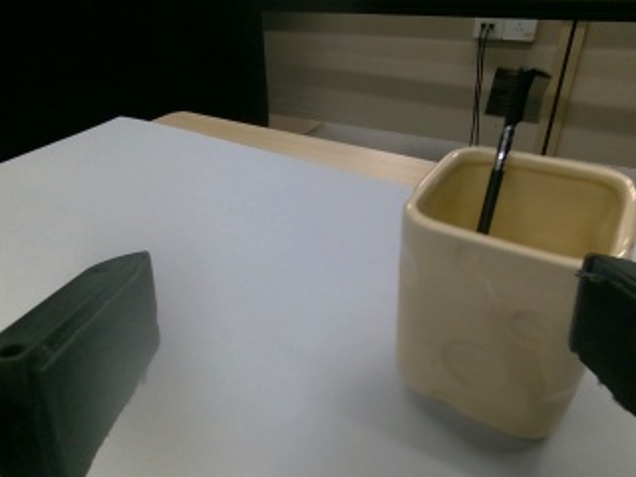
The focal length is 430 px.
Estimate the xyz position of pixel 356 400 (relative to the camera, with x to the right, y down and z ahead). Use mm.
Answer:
(20, 85, 226)

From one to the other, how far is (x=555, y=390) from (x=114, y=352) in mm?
170

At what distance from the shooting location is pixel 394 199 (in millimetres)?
389

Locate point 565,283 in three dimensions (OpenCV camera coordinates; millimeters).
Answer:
(83, 15, 142)

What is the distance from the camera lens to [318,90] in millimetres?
1636

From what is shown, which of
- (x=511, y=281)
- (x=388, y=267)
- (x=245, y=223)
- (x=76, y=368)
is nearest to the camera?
(x=76, y=368)

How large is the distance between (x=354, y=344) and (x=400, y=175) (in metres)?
0.26

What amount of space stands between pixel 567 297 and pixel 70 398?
0.15 meters

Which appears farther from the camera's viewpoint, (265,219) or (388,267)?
(265,219)

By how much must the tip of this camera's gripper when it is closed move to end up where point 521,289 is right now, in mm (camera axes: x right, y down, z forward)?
(62, 12, 39)

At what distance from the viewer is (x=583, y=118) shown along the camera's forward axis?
1242 mm

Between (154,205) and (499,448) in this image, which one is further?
(154,205)

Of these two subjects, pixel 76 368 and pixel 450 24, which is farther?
pixel 450 24

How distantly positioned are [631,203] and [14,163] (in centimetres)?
60.3

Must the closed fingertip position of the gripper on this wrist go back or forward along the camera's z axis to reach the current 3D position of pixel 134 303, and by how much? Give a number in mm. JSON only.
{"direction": "back", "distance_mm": 32}

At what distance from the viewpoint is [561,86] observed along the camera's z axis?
1227mm

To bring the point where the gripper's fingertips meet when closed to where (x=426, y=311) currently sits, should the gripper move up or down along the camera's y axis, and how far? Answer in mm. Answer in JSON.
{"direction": "down", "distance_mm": 25}

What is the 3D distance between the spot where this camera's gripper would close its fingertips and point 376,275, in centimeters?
19.8

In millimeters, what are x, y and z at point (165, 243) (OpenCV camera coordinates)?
(-126, 4, 359)

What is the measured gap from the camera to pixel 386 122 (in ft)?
5.12

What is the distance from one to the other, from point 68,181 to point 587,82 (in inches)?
51.50

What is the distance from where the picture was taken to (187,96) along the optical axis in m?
1.18

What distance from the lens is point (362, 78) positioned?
151.9 centimetres

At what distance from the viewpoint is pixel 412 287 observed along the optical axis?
18.4 centimetres

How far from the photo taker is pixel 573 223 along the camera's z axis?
204 millimetres

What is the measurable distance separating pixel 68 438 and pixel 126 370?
16mm

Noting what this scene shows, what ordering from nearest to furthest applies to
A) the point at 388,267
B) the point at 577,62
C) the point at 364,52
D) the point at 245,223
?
1. the point at 388,267
2. the point at 245,223
3. the point at 577,62
4. the point at 364,52
